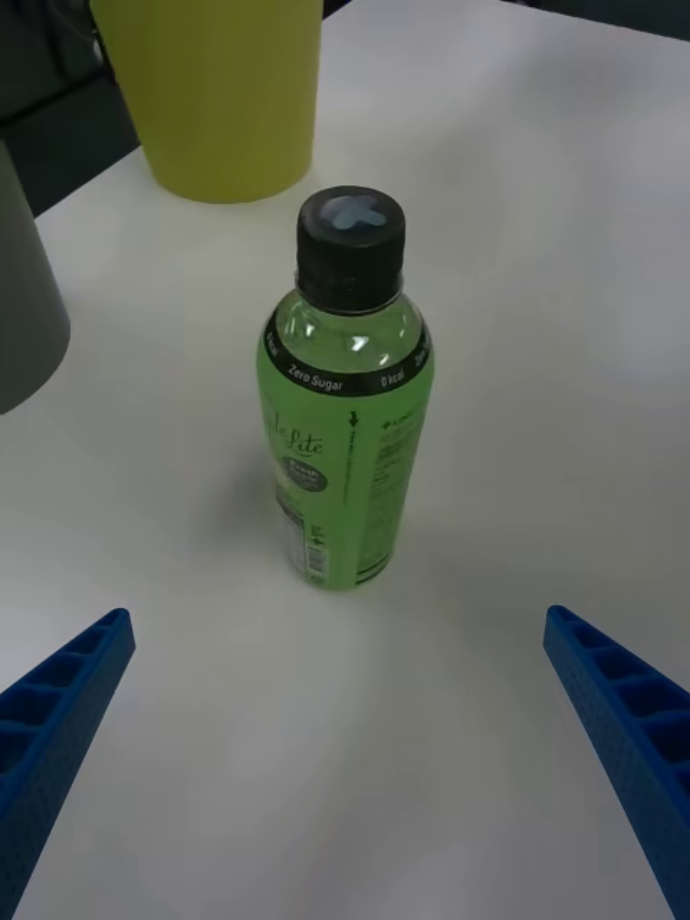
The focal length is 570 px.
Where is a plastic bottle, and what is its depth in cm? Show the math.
Position in the image: (347, 416)
Edge pixels: (261, 401), (433, 374)
Size in the image = √((433 - 261)² + (401 - 374)²) = 174 px
Actual size ≈ 6.0 cm
Distance from the camera = focal length · actual size / size in the image = 570 · 6.0 / 174 = 19.7 cm
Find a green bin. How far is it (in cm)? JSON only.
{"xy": [216, 94], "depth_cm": 43.0}
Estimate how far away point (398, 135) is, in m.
0.586
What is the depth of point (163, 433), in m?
0.364
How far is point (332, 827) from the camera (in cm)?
24.8
